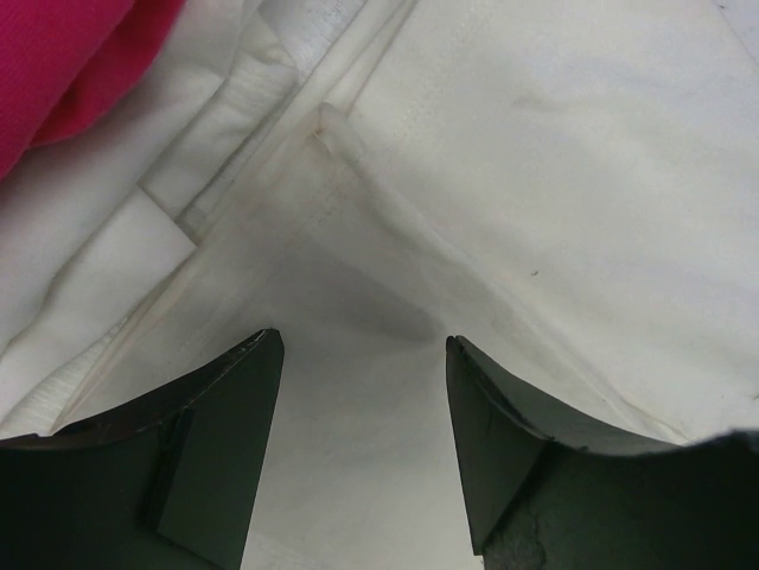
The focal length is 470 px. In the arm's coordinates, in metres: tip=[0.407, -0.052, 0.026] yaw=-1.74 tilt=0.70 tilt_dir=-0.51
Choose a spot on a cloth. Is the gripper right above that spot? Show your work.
Cloth: at (72, 56)
Where the gripper would land: (354, 333)
Gap right in the image ≈ -0.059 m
Gap up in the image ≈ 0.071 m
Image right, in the arm's axes = (cos(yaw), sin(yaw)) = (cos(-1.74), sin(-1.74)) = (-0.168, -0.986)
Image up, in the arm's axes = (-sin(yaw), cos(yaw)) = (0.986, -0.168)
Move = gap right × image right + gap up × image up = -0.059 × (-0.168, -0.986) + 0.071 × (0.986, -0.168) = (0.080, 0.046) m
Goal = tip + move = (0.407, -0.052) + (0.080, 0.046) = (0.487, -0.006) m
Distance to move = √(0.080² + 0.046²) = 0.092 m
Lined up (within 0.02 m)? 0.092 ≥ 0.02, so no
